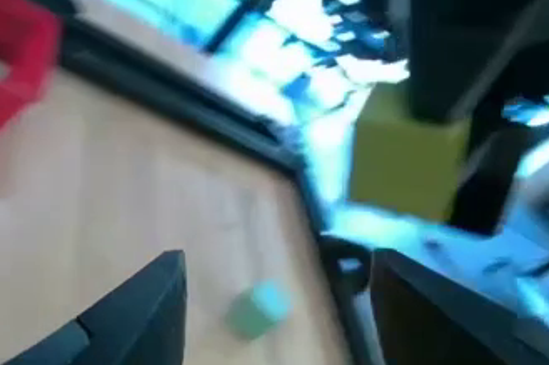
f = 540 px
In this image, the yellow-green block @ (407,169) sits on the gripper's right.
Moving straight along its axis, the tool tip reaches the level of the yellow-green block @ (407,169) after 5.1 centimetres.
